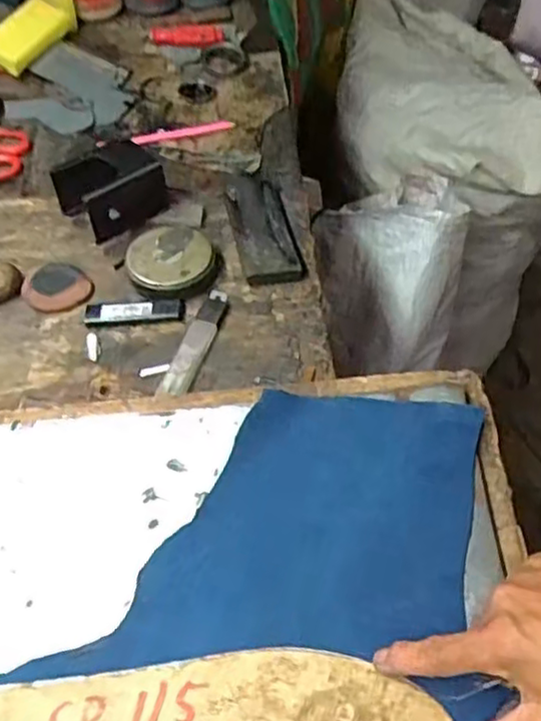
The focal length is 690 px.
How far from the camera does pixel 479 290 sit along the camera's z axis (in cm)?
128.5

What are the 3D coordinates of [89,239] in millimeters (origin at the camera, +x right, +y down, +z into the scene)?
(-168, -114, 682)

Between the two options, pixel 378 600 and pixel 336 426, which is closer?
pixel 378 600

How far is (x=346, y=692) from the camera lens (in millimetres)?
403

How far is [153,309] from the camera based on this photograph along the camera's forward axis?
0.616 meters

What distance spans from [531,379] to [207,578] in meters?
1.370

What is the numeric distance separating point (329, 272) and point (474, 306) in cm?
44.9

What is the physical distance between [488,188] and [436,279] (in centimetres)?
22.0

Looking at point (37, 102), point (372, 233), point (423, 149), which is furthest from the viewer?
point (423, 149)

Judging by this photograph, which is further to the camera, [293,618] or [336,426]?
[336,426]

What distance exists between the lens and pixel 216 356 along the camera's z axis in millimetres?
596

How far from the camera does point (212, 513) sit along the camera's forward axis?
0.481 metres

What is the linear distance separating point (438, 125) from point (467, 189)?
10.9cm

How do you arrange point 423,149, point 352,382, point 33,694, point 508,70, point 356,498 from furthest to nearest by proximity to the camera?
point 508,70 > point 423,149 > point 352,382 > point 356,498 > point 33,694

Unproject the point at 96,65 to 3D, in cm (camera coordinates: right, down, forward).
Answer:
(-20.8, -36.1, 88.7)

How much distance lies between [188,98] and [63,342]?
1.306 feet

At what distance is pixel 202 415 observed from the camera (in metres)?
0.522

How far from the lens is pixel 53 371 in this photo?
59.0 cm

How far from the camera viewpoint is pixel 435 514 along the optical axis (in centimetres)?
46.5

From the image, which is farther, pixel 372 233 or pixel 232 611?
pixel 372 233

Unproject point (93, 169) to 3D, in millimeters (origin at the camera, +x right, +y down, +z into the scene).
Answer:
(-158, -173, 658)

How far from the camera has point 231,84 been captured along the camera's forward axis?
873mm

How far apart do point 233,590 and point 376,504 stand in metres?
0.111
